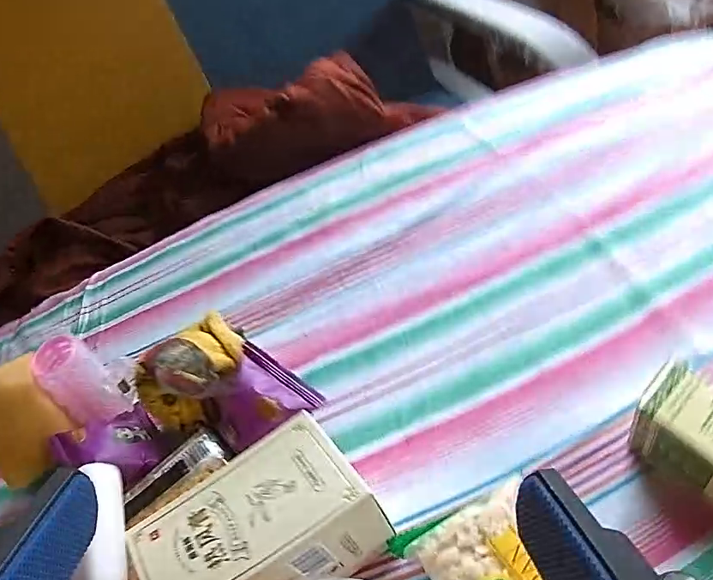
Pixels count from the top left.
The scene depth at the surface at 331,533 is 17.9 cm.
Of the surface at 689,102 and the surface at 370,313, the one in front from the camera's view is the surface at 370,313.
The surface at 66,82 is more remote from the camera than the surface at 5,514 by 50.2 cm.
The surface at 44,325 sits deeper in the scene than the surface at 614,574, by 33.9 cm.
